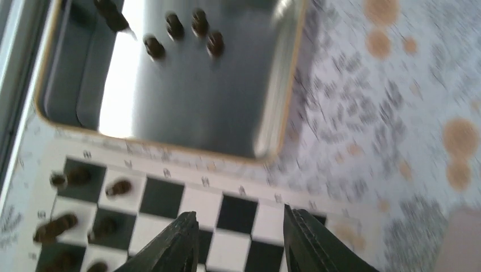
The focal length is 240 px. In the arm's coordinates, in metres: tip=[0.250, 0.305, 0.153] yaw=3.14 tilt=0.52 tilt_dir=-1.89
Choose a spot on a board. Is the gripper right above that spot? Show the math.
Board: pixel (237, 205)
Spot straight below the gripper: (222, 180)
Offset right in the picture ≈ 0.015 m
Offset up in the picture ≈ -0.025 m
Picture right, in the arm's axes = (cos(yaw), sin(yaw)) = (cos(3.14), sin(3.14)) = (-1.000, 0.002)
Picture up, in the arm's axes = (-sin(yaw), cos(yaw)) = (-0.002, -1.000)
Move = offset right * picture right + offset up * picture up = 0.015 * (-1.000, 0.002) + (-0.025) * (-0.002, -1.000) = (-0.015, 0.025) m
Goal = tip + move = (0.250, 0.305) + (-0.015, 0.025) = (0.235, 0.330) m
Distance to move = sqrt((-0.015)^2 + 0.025^2) = 0.029 m
Lined up (within 0.02 m)? 0.029 >= 0.02, so no
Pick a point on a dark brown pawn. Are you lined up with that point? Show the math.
Dark brown pawn: pixel (216, 39)
Spot straight below the gripper: (222, 180)
Offset right in the picture ≈ -0.006 m
Offset up in the picture ≈ 0.135 m
Picture right, in the arm's axes = (cos(yaw), sin(yaw)) = (cos(3.14), sin(3.14)) = (-1.000, 0.002)
Picture up, in the arm's axes = (-sin(yaw), cos(yaw)) = (-0.002, -1.000)
Move = offset right * picture right + offset up * picture up = -0.006 * (-1.000, 0.002) + 0.135 * (-0.002, -1.000) = (0.006, -0.135) m
Goal = tip + move = (0.250, 0.305) + (0.006, -0.135) = (0.256, 0.170) m
Distance to move = sqrt(0.006^2 + (-0.135)^2) = 0.135 m
Lined up (within 0.02 m)? 0.135 >= 0.02, so no
